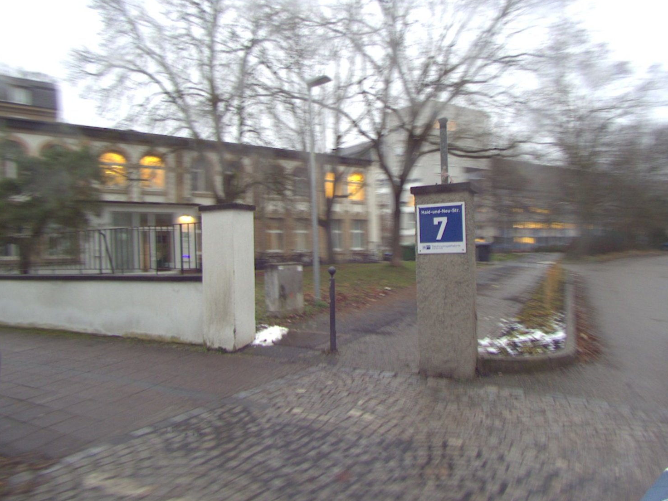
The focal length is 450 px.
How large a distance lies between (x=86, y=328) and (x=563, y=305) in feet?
27.5

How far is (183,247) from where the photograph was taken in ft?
21.8

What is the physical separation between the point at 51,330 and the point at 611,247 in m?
35.4

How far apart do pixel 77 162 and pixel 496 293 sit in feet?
51.9

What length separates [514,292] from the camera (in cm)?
1114

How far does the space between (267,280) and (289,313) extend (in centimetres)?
69

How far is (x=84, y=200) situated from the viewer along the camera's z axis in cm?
1694

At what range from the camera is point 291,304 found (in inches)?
326

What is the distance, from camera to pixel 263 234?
29.5m

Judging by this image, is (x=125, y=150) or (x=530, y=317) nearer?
(x=530, y=317)

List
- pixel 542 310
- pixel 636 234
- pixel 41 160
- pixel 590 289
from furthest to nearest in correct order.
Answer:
1. pixel 636 234
2. pixel 41 160
3. pixel 590 289
4. pixel 542 310

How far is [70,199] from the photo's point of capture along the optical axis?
16481 millimetres

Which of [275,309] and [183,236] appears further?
[275,309]

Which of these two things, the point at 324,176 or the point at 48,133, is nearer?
the point at 48,133

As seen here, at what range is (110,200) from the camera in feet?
72.7

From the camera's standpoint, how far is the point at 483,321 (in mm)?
7450

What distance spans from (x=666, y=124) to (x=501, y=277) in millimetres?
31540

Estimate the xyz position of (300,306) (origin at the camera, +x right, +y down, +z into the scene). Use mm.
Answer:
(-643, 1018, 8562)

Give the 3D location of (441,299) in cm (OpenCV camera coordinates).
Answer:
(111, 50, 476)

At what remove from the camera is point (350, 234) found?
3374 centimetres

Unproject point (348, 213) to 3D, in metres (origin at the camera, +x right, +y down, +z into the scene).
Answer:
(1.01, -2.69, 33.69)

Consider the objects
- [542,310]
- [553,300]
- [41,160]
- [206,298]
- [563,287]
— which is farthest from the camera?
[41,160]

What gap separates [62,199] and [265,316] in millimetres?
12924
